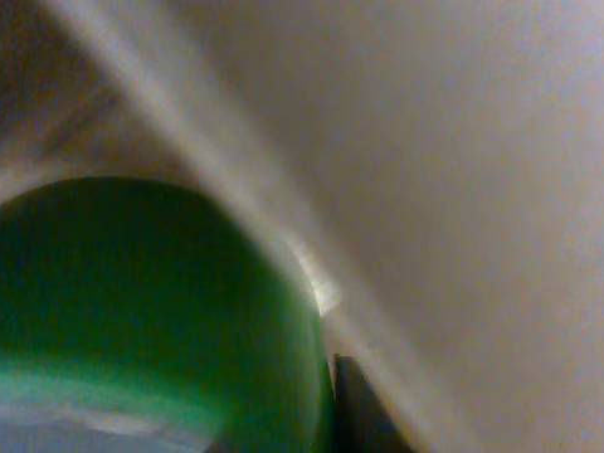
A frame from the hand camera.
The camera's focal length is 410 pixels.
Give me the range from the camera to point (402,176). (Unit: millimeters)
Approximately 117 mm.
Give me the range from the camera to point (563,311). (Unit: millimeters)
Approximately 136 mm.
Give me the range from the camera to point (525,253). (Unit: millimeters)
Approximately 127 mm.
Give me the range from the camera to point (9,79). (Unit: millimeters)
Approximately 106 mm.
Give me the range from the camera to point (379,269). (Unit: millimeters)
Approximately 128 mm.
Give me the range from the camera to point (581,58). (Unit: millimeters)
Approximately 105 mm.
